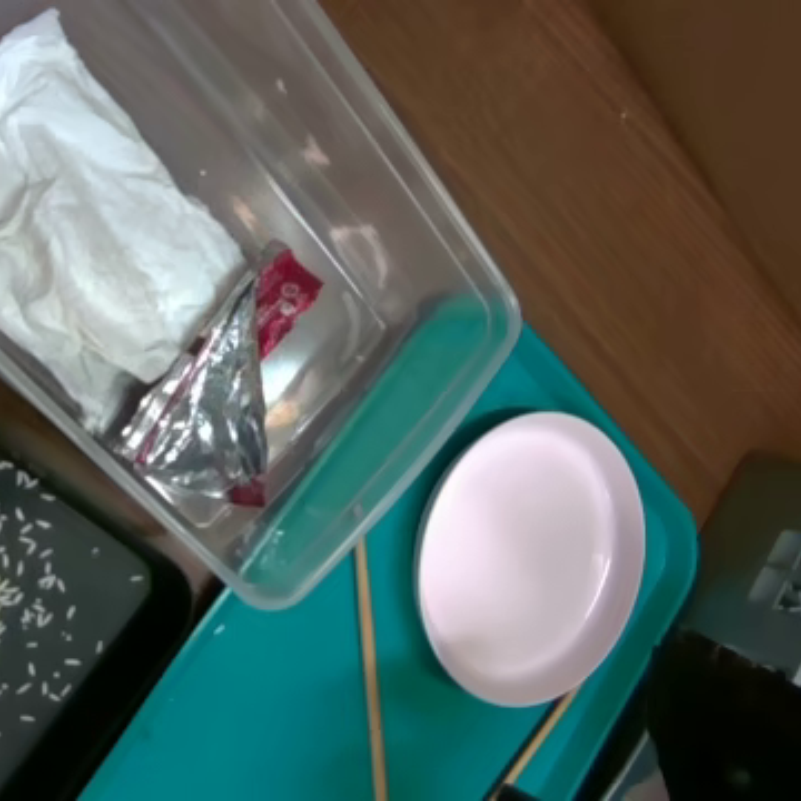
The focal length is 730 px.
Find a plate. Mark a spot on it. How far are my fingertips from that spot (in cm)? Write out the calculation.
Where the fingertips would meet: at (299, 658), depth ≈ 9.5 cm
Plate: at (535, 519), depth ≈ 47.5 cm
Forward = object depth - fingertip depth = 47.5 - 9.5 = 38.0 cm
Right of the fingertips ≈ 15.1 cm
Down from the fingertips ≈ 4.3 cm
Distance = √(forward² + right² + down²) = √(38.0² + 15.1² + 4.3²) = 41.1 cm
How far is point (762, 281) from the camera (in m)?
0.577
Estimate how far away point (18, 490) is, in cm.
34.0
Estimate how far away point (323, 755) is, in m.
0.416
